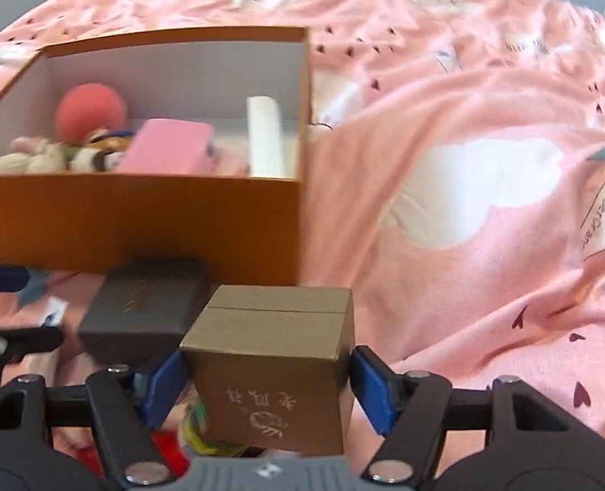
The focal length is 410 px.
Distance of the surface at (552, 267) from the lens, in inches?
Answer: 8.6 in.
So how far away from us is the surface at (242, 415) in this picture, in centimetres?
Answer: About 13.2 cm.
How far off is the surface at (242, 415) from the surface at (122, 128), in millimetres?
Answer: That's roughly 375 mm.
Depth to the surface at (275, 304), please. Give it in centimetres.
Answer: Around 13.9 cm.
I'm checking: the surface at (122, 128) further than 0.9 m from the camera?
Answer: nope
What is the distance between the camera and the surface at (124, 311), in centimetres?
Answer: 24.6 cm or so.
